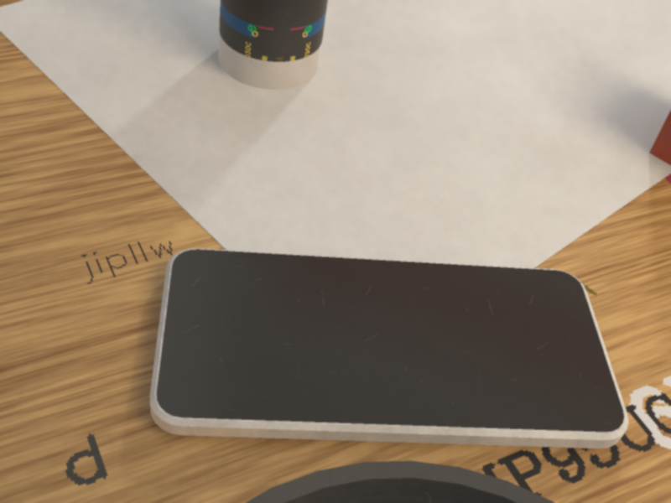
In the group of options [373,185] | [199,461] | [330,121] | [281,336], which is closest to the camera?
[199,461]

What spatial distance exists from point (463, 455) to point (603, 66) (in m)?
0.258

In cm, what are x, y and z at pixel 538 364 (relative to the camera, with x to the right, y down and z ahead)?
(6.8, 3.8, 28.8)

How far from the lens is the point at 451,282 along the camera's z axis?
309 mm

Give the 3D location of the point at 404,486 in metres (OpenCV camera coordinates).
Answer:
(0.011, 0.037, 0.135)

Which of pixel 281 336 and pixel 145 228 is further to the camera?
pixel 145 228

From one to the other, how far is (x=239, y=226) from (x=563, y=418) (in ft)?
0.451

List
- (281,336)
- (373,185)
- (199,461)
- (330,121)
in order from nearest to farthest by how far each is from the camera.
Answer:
(199,461), (281,336), (373,185), (330,121)

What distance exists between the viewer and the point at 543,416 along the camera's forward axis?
27.3 cm

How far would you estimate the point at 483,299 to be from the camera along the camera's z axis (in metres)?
0.305

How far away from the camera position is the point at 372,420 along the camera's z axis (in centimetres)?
26.3

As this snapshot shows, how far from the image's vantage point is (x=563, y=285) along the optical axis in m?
0.316

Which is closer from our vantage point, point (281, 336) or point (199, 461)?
point (199, 461)

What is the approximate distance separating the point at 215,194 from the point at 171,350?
0.085 m

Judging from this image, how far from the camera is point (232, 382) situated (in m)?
0.266

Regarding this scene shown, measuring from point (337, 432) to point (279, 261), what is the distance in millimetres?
71

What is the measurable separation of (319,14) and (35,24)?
0.137m

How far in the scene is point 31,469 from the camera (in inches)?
9.70

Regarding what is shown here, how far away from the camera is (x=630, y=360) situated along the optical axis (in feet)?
1.002

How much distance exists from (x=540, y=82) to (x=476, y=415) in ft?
0.704

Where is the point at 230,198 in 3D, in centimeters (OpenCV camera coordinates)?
(-4.2, -2.1, 33.7)

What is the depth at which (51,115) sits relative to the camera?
14.12 inches

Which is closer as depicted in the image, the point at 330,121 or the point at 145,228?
the point at 145,228
